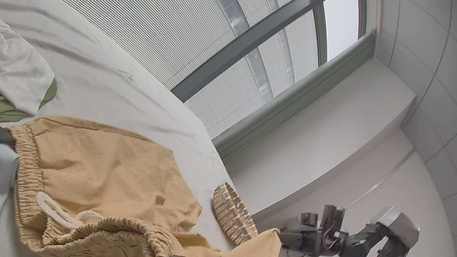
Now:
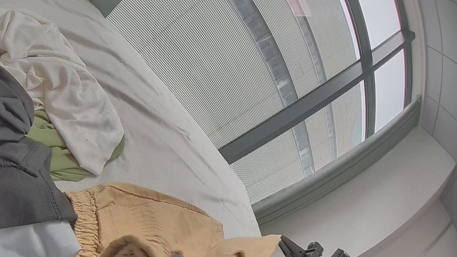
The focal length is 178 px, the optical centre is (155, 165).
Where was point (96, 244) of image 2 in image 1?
[37, 160]
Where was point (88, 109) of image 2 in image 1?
[16, 62]
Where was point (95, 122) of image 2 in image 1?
[24, 71]
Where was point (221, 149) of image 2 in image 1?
[174, 87]
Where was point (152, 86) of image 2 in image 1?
[88, 35]
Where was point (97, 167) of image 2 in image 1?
[32, 108]
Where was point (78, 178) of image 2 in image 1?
[16, 118]
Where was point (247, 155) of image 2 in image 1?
[202, 88]
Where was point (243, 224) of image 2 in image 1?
[199, 153]
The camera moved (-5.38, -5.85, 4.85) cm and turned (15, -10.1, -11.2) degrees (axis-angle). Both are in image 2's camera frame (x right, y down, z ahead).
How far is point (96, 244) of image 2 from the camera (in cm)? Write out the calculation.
In image 1: (37, 160)
Lens distortion: too large to triangulate
Depth by eye: about 16.7 cm
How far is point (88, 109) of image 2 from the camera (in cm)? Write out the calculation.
In image 1: (16, 62)
Lens distortion: too large to triangulate
Depth by eye: about 25.4 cm
